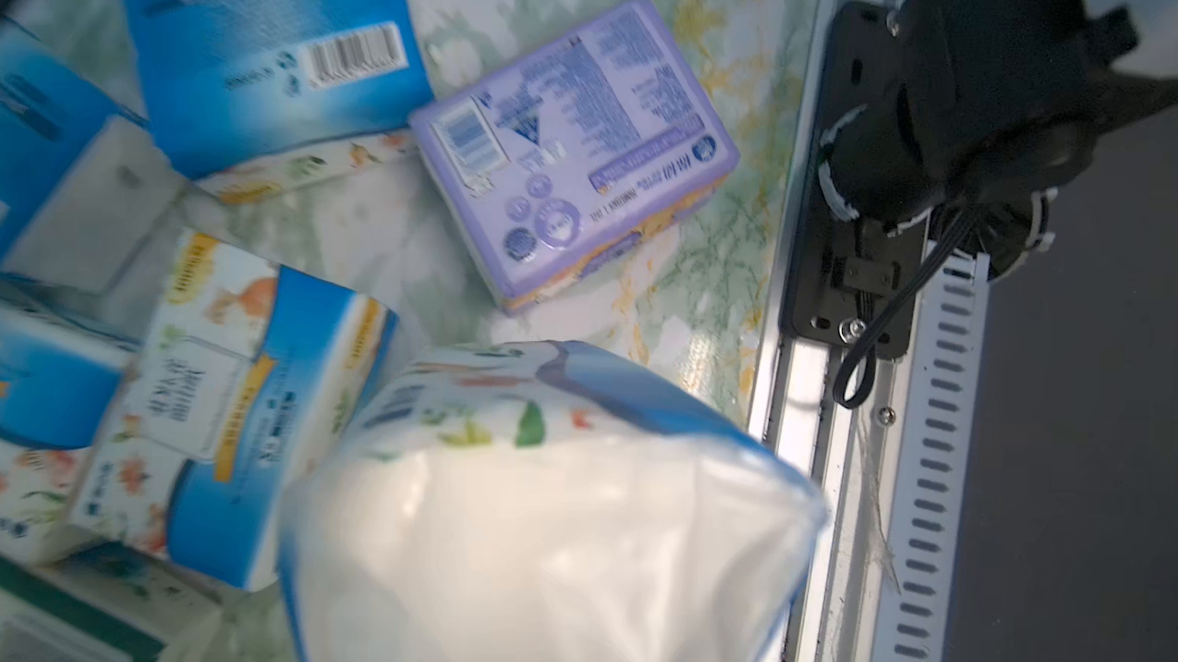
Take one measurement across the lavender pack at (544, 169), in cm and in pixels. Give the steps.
True span ≈ 12.8 cm
Endpoints: (454, 218), (701, 87)
Apparent span = √((701 - 454)² + (218 - 87)²) = 280 px
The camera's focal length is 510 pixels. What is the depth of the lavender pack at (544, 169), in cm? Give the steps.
Depth = focal length · true span / apparent span = 510 · 12.8 / 280 = 23.3 cm
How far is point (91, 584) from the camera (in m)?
0.241
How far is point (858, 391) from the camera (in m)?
0.285
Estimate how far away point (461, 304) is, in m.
0.291
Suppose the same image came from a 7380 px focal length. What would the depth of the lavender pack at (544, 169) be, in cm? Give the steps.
Depth = focal length · true span / apparent span = 7380 · 12.8 / 280 = 337.4 cm
